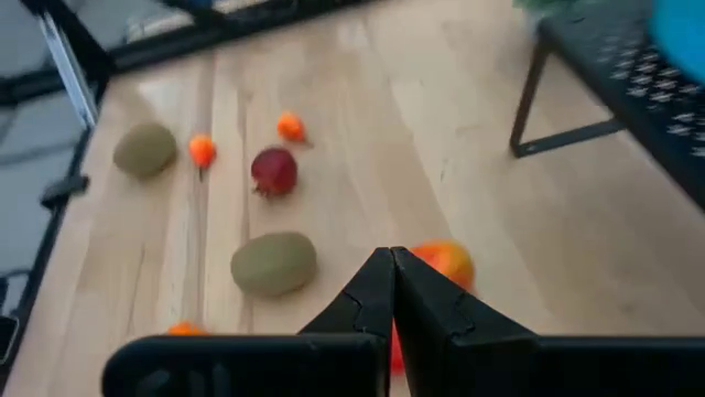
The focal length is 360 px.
**Question:** How far is the blue bowl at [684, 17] from the end of the gripper fingers? Report lengths in m. Answer in JSON.
**Answer:** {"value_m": 0.195}

